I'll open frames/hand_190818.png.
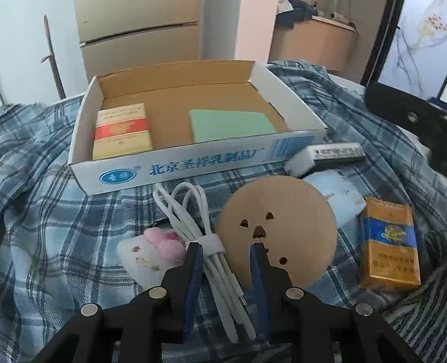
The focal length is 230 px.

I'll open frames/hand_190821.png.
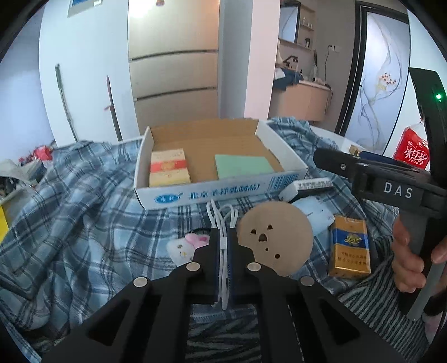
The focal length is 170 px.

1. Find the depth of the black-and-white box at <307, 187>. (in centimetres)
The z-distance from the camera to the black-and-white box at <307, 187> is 20 centimetres.
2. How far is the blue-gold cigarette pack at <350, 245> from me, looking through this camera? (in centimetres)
The estimated depth of the blue-gold cigarette pack at <350, 245> from the camera is 15 centimetres.
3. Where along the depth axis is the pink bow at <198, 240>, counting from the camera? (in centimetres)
The range from the camera to the pink bow at <198, 240> is 16 centimetres.
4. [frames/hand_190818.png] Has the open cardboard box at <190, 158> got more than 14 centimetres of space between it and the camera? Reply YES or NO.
YES
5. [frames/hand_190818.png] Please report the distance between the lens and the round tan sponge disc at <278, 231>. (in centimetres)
The round tan sponge disc at <278, 231> appears at a camera distance of 14 centimetres.
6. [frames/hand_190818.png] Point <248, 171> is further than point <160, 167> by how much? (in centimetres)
Subtracting the depth of point <160, 167> from that of point <248, 171> gives 4 centimetres.
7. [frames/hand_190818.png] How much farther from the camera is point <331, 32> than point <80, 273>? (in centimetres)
The range offset of point <331, 32> beyond point <80, 273> is 110 centimetres.
